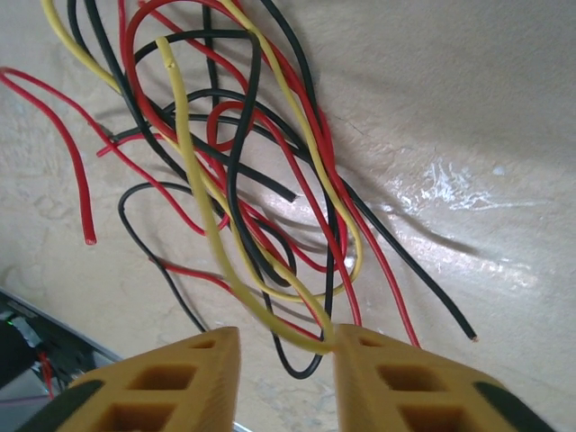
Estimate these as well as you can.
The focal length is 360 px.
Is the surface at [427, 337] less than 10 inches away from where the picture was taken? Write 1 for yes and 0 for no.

1

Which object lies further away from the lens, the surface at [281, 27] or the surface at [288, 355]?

The surface at [288, 355] lies farther out.

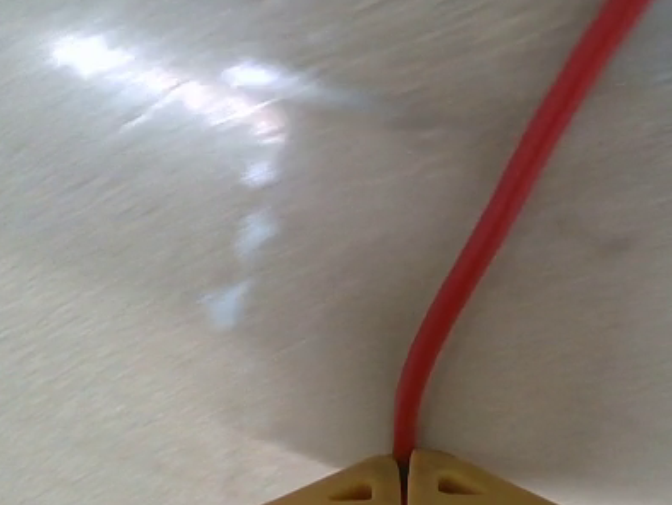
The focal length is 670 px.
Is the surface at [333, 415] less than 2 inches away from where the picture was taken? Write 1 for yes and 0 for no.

0

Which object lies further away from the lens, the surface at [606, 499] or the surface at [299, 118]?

The surface at [606, 499] lies farther out.

